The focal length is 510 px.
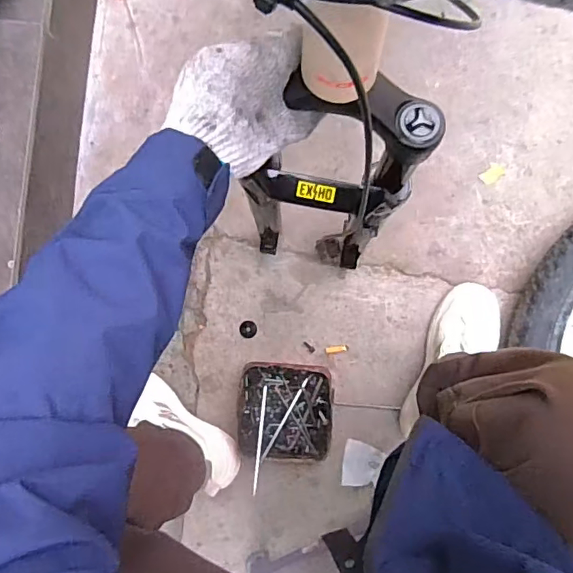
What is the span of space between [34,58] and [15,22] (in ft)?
0.180

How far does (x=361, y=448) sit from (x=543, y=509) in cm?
52.8

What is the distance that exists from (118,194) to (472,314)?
0.641 metres

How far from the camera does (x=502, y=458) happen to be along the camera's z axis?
1.334 feet

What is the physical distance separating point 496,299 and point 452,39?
0.447 m

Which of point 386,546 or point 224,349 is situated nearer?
point 386,546

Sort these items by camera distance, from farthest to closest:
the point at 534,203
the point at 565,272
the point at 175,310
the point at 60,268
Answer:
the point at 534,203, the point at 565,272, the point at 175,310, the point at 60,268

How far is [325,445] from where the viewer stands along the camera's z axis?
0.851 metres

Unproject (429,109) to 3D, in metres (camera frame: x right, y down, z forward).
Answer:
(0.114, -0.142, 0.409)

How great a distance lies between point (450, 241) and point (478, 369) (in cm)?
27.6

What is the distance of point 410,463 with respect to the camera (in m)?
0.439

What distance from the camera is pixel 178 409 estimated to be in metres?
0.873

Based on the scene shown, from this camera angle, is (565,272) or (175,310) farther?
(565,272)

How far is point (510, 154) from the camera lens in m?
0.875

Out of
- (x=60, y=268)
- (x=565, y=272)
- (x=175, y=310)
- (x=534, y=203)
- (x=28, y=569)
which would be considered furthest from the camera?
(x=534, y=203)

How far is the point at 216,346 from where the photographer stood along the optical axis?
0.898 m

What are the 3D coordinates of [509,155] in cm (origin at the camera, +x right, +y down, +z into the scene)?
(38.3, -22.5, 87.6)

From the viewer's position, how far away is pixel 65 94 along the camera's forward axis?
864 millimetres

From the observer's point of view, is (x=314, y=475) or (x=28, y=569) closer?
(x=28, y=569)

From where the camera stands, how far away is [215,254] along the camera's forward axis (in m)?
0.896

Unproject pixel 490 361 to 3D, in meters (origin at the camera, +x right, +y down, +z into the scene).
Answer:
(0.263, 0.097, 0.659)

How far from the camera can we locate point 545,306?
0.793 m

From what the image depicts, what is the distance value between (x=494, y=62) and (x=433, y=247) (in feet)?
1.081
